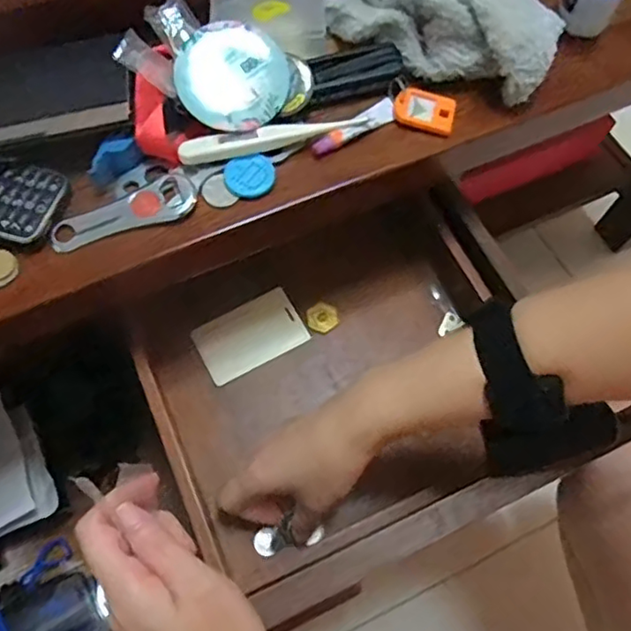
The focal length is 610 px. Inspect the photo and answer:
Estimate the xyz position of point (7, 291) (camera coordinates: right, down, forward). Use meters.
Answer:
(-0.179, -0.014, 0.346)

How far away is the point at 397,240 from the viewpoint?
0.500 meters

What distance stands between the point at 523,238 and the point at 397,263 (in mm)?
448

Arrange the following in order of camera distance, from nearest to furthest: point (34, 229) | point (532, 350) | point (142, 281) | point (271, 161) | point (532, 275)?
point (532, 350) < point (34, 229) < point (271, 161) < point (142, 281) < point (532, 275)

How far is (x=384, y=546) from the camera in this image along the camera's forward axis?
354 mm

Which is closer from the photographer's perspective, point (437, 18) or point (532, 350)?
point (532, 350)

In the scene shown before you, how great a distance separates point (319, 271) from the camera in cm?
51.1

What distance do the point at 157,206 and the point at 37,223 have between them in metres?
0.070

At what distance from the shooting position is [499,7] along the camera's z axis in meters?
0.386

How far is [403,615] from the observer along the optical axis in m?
0.664

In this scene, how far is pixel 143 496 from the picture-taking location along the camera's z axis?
298 mm

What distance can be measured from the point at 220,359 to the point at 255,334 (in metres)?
0.036

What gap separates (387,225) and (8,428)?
374 millimetres

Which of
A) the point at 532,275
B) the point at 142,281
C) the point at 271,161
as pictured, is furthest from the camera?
the point at 532,275

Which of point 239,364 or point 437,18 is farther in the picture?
point 239,364

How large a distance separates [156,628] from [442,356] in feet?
0.610

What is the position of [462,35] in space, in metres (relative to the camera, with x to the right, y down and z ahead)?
(0.095, -0.182, 0.395)

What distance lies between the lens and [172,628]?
271mm

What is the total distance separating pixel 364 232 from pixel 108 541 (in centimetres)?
31.3

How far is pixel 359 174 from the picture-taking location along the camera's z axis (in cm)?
39.9

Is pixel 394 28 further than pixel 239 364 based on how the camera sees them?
No

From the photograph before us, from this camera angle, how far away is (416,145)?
1.322 feet

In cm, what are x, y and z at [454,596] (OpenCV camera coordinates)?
(14.8, 29.9, 66.7)
